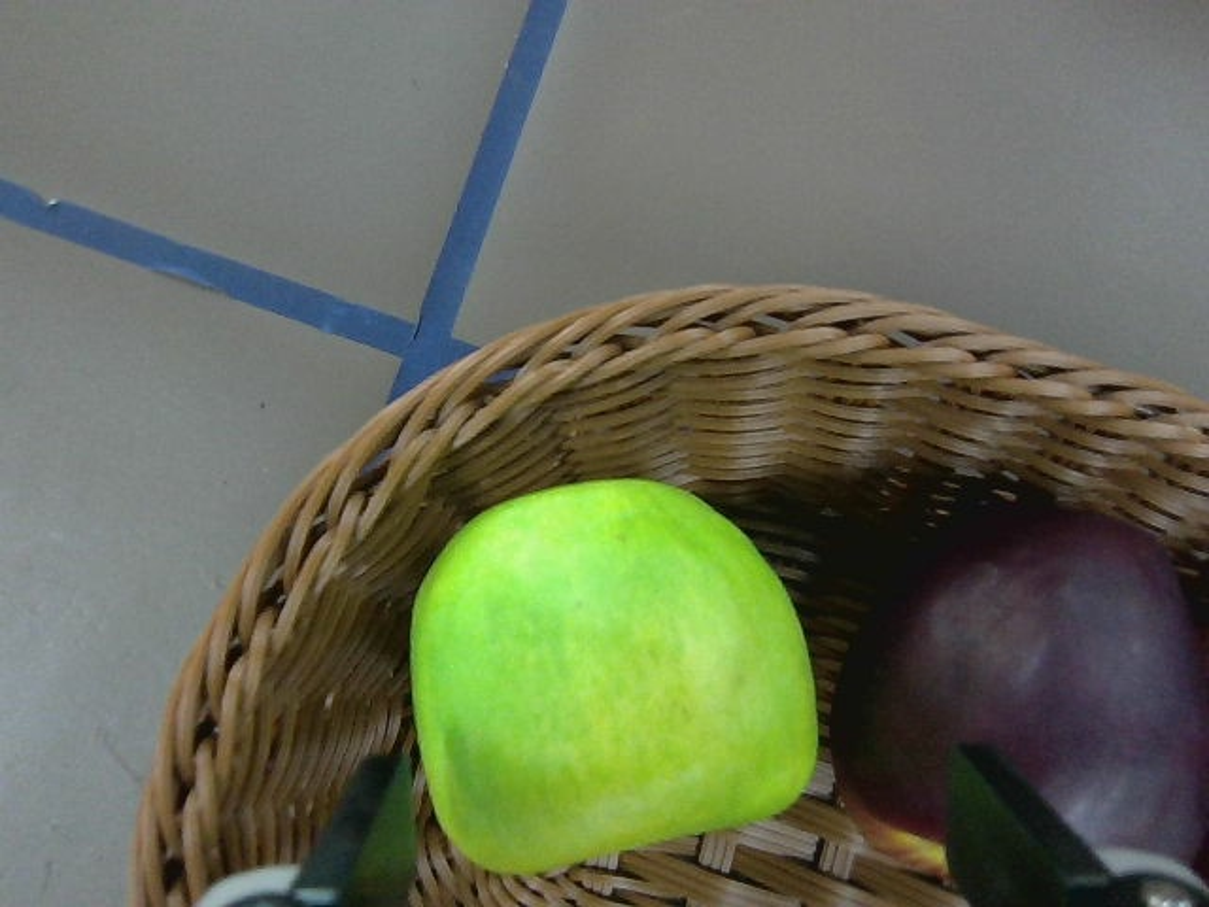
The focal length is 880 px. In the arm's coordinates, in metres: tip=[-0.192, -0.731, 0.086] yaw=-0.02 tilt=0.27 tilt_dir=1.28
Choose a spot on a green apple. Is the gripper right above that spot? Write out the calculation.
Green apple: at (614, 684)
Where the gripper would land: (672, 769)
Error right in the picture ≈ -0.010 m
Error up in the picture ≈ 0.016 m
Picture right, in the arm's axes = (cos(yaw), sin(yaw)) = (cos(-0.02), sin(-0.02)) = (1.000, -0.020)
Picture up, in the arm's axes = (-sin(yaw), cos(yaw)) = (0.020, 1.000)
Move = error right × picture right + error up × picture up = -0.010 × (1.000, -0.020) + 0.016 × (0.020, 1.000) = (-0.010, 0.016) m
Target = tip + move = (-0.192, -0.731) + (-0.010, 0.016) = (-0.202, -0.715) m
Length of the move = √((-0.010)² + 0.016²) = 0.019 m
Lined up (within 0.02 m)? 0.019 < 0.02, so yes
